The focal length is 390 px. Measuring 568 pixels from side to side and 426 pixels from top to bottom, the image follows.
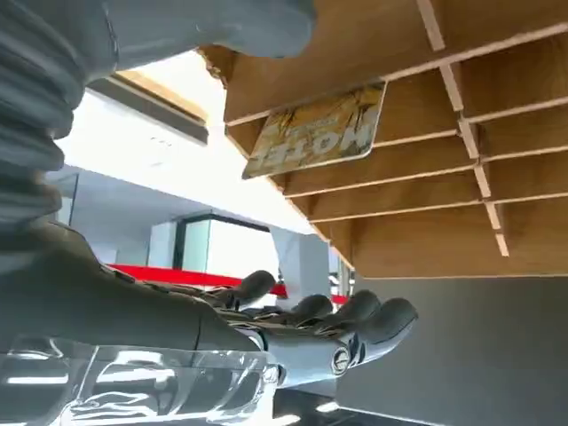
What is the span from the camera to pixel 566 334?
0.823ft

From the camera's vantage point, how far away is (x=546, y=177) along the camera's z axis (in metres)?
0.157

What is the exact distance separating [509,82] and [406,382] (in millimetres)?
249

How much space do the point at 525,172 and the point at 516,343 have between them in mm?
167

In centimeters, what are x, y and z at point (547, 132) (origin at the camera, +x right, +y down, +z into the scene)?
(10.1, -3.1, 13.8)

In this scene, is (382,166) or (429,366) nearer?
(382,166)

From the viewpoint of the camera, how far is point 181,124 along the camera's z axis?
0.332 meters

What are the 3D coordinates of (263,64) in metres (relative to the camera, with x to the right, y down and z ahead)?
(-0.009, -0.067, 0.176)

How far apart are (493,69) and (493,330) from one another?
0.721 ft

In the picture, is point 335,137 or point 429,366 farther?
point 429,366

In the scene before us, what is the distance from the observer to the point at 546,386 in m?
0.243

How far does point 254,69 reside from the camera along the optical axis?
0.179 meters

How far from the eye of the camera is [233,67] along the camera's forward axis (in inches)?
7.50

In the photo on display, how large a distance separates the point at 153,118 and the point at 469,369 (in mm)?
311

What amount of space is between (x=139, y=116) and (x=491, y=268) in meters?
0.267

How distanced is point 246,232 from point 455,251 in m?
3.983

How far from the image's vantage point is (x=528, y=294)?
277 mm

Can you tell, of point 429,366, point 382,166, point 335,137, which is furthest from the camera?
point 429,366

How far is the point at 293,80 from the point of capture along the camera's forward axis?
16.1 centimetres

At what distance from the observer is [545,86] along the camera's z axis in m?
0.122

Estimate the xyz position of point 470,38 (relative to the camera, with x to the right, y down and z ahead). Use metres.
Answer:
(0.060, -0.056, 0.117)

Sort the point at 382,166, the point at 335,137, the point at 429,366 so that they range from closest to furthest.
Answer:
the point at 335,137
the point at 382,166
the point at 429,366
